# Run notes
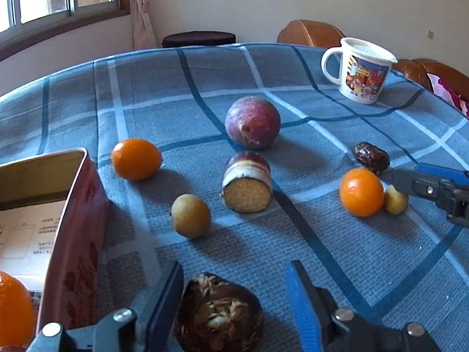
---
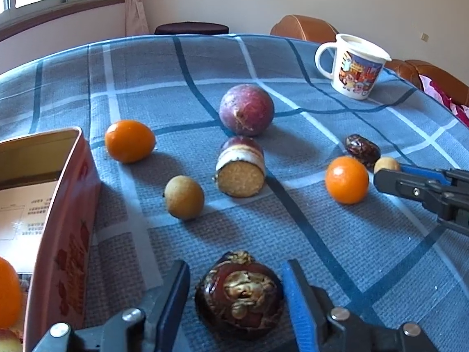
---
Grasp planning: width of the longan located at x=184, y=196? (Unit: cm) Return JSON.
{"value_cm": 2.5}
